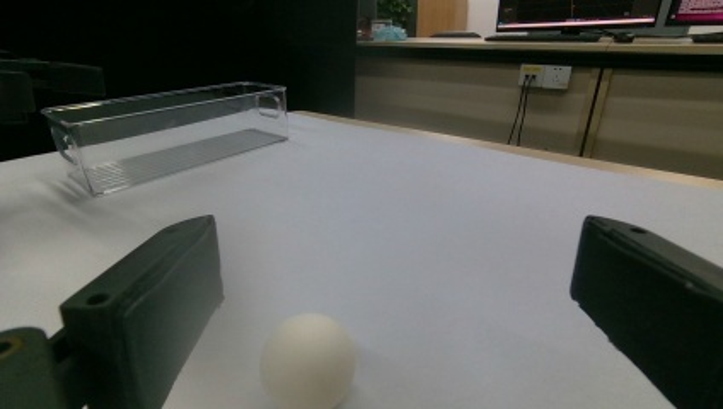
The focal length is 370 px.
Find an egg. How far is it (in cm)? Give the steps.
Position in the image: (307, 358)
Edges: (261, 361), (355, 361)
Size in the image = 355 - 261 = 94 px
Real size ≈ 3.8 cm
Distance from the camera = focal length × real size / size in the image = 370 × 3.8 / 94 = 15.0 cm
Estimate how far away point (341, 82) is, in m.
1.285
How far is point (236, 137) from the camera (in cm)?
46.2
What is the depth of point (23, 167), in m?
0.460
